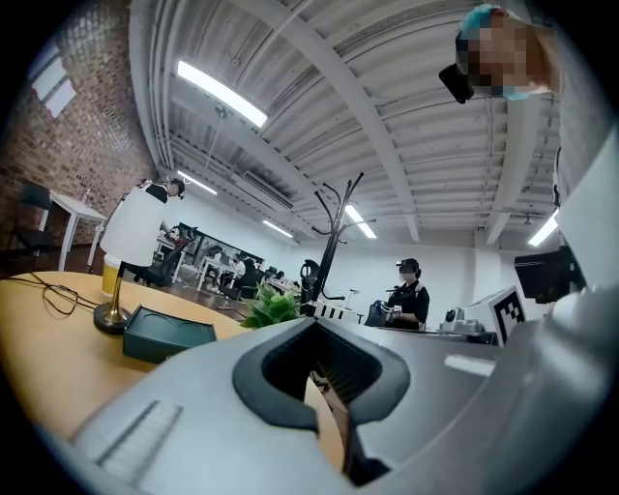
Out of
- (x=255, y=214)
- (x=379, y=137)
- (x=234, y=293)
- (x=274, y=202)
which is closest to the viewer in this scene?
(x=379, y=137)

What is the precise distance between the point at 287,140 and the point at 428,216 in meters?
3.063

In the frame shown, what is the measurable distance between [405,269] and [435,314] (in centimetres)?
201.3

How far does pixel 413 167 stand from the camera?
173.1 cm

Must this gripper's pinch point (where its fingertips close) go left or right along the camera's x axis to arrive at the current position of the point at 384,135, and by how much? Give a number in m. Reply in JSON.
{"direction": "right", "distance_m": 0.842}

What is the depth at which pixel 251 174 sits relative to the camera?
2891mm

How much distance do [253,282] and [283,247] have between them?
10.225 ft

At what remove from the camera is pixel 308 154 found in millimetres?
2226

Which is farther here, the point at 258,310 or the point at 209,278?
the point at 209,278

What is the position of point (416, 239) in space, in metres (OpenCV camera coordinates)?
(2.415, -0.155, 2.924)

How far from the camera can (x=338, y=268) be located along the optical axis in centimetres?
415.2

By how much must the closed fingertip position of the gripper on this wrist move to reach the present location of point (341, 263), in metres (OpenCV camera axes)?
(0.872, 0.453, 4.017)

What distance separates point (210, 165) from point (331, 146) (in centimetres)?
273.7

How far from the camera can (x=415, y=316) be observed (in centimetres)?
113.9

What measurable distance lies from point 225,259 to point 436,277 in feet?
16.260

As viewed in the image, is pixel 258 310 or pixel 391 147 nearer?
pixel 258 310

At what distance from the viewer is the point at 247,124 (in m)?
1.864

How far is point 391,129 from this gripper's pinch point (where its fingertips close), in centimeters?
217.8

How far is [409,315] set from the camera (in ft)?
3.809

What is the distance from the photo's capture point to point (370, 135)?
1.318 metres

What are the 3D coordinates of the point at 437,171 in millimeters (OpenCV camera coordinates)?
(1830, -1082, 1575)

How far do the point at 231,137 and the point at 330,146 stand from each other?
1.584 metres

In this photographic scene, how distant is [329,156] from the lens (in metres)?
2.148

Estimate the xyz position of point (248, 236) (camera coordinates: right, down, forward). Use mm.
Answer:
(-2232, -340, 4875)

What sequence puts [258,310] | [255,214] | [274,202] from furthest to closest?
[255,214]
[274,202]
[258,310]

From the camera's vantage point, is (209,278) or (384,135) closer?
(384,135)

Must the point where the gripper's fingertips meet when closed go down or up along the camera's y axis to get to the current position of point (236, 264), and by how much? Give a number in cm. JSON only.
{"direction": "down", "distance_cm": 44.8}
